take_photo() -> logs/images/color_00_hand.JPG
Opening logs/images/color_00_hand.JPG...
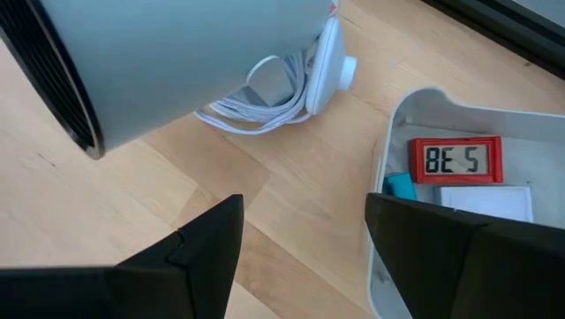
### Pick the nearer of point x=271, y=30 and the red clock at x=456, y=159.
Point x=271, y=30 is the nearer one.

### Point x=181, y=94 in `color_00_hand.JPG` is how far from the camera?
It's 4.6 inches away.

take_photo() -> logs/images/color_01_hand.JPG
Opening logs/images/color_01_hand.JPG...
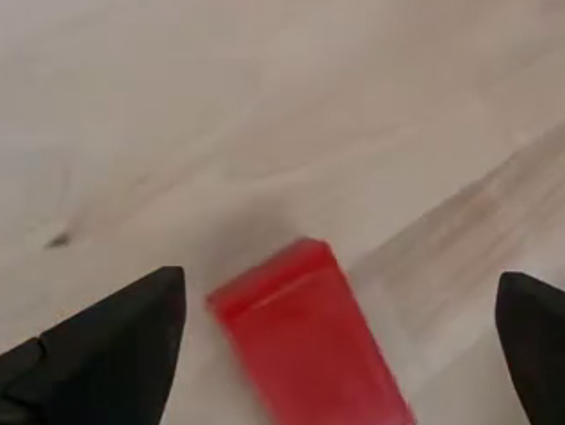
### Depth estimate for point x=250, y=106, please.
Point x=250, y=106 sits about 6.3 inches away.

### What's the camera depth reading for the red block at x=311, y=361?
About 6.0 inches.

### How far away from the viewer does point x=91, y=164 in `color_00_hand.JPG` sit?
About 10.8 inches from the camera.

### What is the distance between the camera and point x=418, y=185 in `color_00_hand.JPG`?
About 9.1 inches.

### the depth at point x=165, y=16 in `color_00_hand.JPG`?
Its depth is about 3.8 inches.

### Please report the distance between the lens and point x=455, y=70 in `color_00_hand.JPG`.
Around 9.4 inches.

